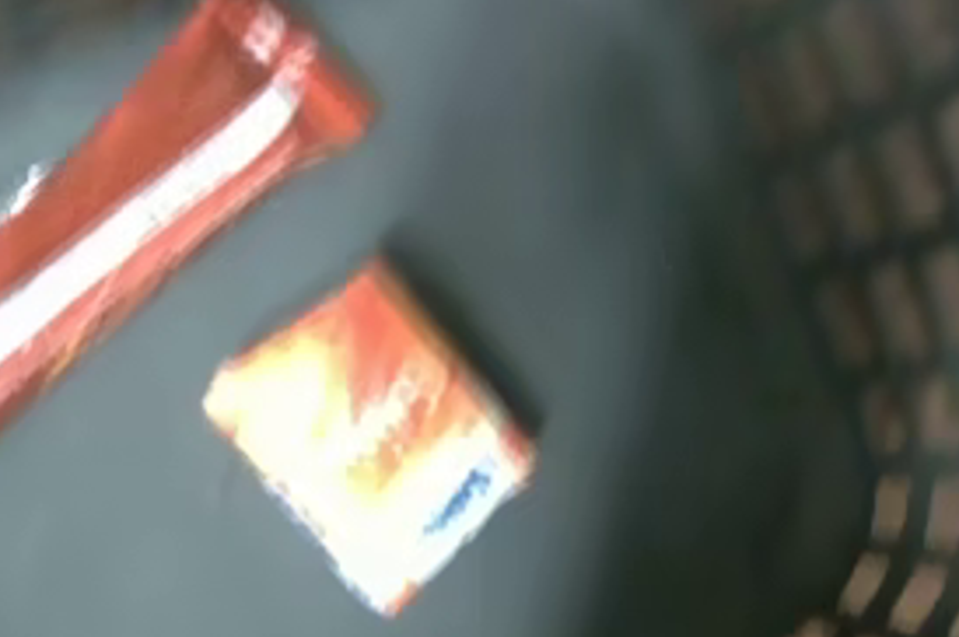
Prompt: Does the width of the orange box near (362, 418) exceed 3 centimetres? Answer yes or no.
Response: yes

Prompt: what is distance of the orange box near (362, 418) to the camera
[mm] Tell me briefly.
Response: The range from the camera to the orange box near (362, 418) is 288 millimetres.

